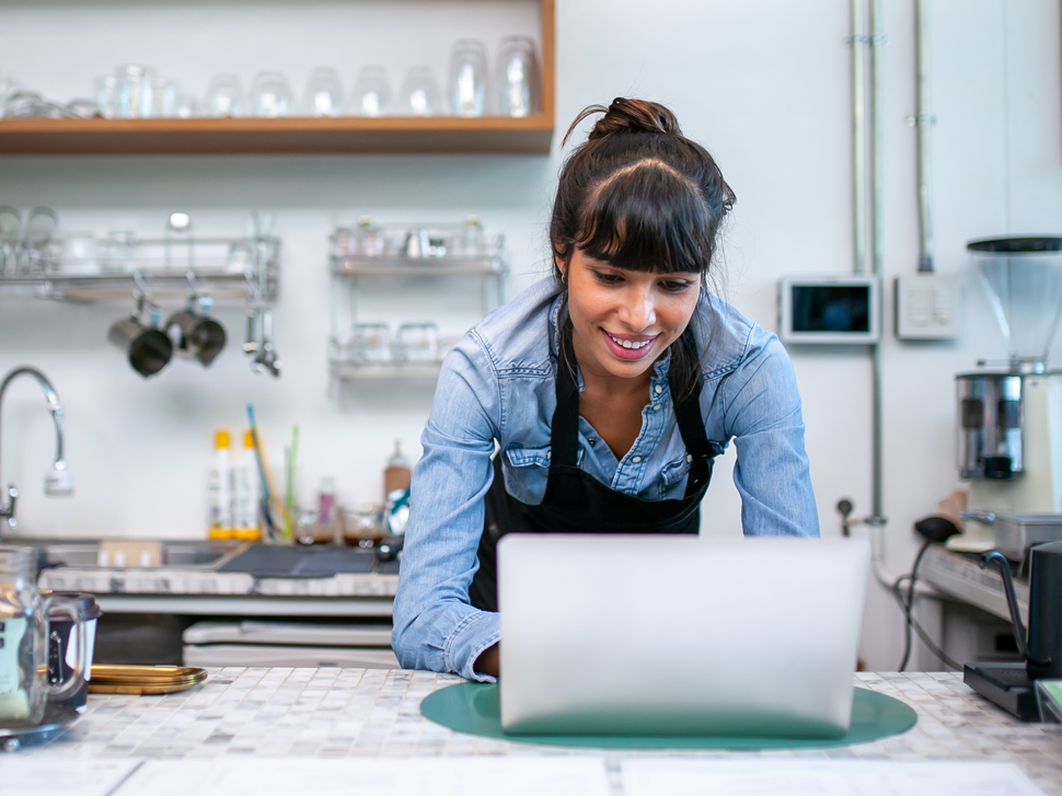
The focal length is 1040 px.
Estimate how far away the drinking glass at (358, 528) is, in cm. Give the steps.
Opposite edges: (341, 525), (383, 525)
Real size ≈ 9.9 cm
Size in pixels = 383 − 341 = 42 px
Distance from the camera = focal length × real size ÷ size in pixels = 1040 × 9.9 ÷ 42 = 245.1 cm
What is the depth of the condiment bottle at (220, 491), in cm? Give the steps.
Opposite edges: (220, 430), (220, 539)
Real size ≈ 26.2 cm
Size in pixels = 539 − 430 = 109 px
Distance from the camera = focal length × real size ÷ size in pixels = 1040 × 26.2 ÷ 109 = 250.0 cm
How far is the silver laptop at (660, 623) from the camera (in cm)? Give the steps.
Opposite edges: (500, 633), (859, 637)
Real size ≈ 29.6 cm
Size in pixels = √((859 − 500)² + (637 − 633)²) = 359 px
Distance from the camera = focal length × real size ÷ size in pixels = 1040 × 29.6 ÷ 359 = 85.7 cm
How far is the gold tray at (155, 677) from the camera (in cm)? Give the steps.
Opposite edges: (90, 676), (206, 678)
Real size ≈ 12.1 cm
Size in pixels = √((206 − 90)² + (678 − 676)²) = 116 px
Distance from the camera = focal length × real size ÷ size in pixels = 1040 × 12.1 ÷ 116 = 108.5 cm
